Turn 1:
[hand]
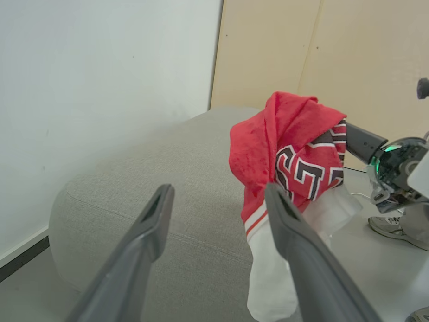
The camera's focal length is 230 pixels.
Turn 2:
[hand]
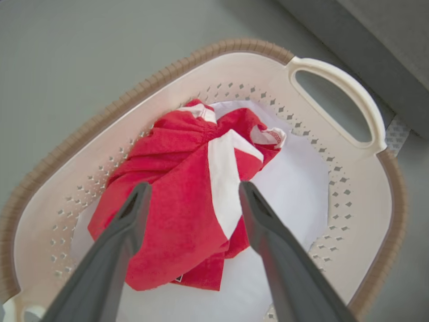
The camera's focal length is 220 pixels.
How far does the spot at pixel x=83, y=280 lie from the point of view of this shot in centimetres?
Approx. 5.6 centimeters.
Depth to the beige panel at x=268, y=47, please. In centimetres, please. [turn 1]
Approx. 133.4 centimeters.
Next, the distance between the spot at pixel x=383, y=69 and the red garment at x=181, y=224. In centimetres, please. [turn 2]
Approx. 37.7 centimeters.
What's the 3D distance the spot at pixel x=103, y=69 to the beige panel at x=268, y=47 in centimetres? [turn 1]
Approx. 97.3 centimeters.
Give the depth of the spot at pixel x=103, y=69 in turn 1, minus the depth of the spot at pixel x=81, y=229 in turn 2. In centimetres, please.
52.8 centimeters.
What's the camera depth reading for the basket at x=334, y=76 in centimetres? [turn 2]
Approx. 19.6 centimeters.
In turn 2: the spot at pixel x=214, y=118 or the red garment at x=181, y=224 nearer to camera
The red garment at x=181, y=224.
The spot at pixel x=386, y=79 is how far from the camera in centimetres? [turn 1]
Approx. 124.5 centimeters.
